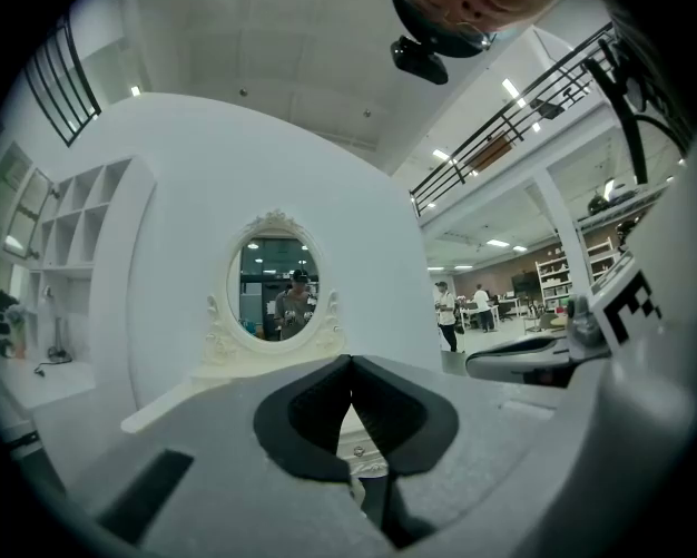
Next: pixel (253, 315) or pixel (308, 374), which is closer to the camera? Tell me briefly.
Pixel (308, 374) is closest.
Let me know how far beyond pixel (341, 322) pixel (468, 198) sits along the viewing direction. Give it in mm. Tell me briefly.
1760 millimetres behind.
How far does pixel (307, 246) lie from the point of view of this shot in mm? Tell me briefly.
Roughly 861 millimetres.
